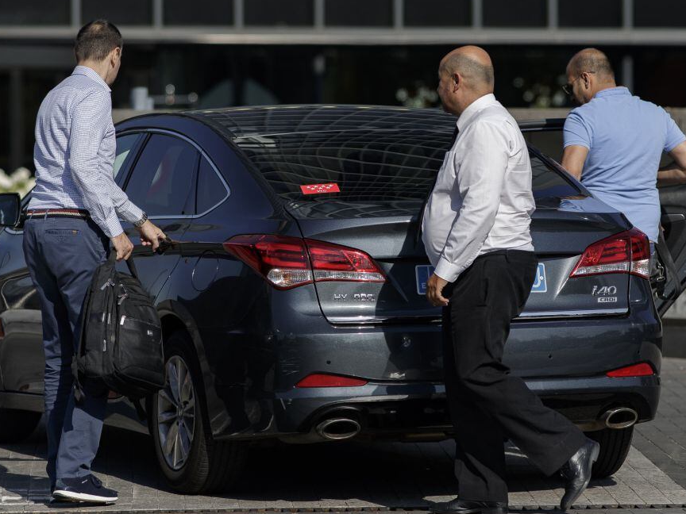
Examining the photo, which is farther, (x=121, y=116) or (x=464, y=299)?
(x=121, y=116)

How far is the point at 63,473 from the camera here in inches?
475

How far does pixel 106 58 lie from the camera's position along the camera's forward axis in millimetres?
12150

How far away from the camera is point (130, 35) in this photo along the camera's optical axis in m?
44.3

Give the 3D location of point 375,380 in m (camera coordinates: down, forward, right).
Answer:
(0.45, 11.29, 0.12)

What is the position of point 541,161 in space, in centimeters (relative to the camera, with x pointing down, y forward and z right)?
(-41, 1315, 84)

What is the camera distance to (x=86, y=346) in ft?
38.3

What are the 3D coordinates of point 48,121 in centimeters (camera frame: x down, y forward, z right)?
(-52, 1193, -114)

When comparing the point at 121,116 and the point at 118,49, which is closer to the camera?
the point at 118,49

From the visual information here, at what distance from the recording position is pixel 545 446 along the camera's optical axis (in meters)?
11.3

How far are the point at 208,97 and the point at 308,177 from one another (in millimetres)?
32967

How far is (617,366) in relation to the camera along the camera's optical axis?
11803 millimetres

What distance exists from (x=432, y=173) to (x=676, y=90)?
33587 millimetres

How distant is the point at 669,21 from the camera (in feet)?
146

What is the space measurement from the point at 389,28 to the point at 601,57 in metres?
29.6

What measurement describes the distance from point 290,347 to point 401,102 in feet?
109

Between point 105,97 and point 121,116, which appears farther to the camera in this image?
point 121,116

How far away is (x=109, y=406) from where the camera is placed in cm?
1357

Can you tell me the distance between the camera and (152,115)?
14.2 meters

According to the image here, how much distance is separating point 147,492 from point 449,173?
2326mm

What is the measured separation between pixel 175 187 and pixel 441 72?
186 centimetres
